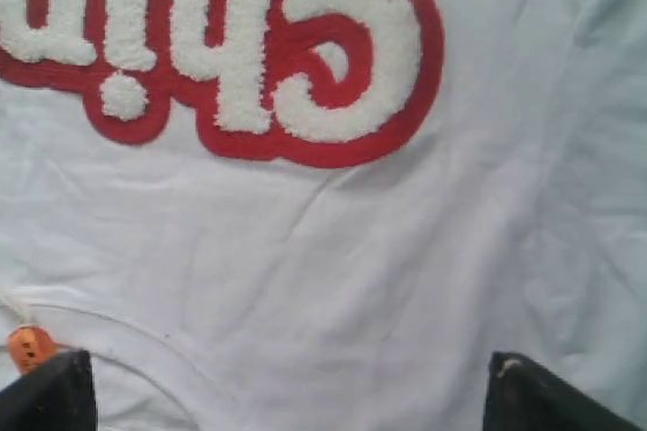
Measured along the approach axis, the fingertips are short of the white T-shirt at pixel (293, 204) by 0.134 m.
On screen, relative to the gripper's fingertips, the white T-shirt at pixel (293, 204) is higher.
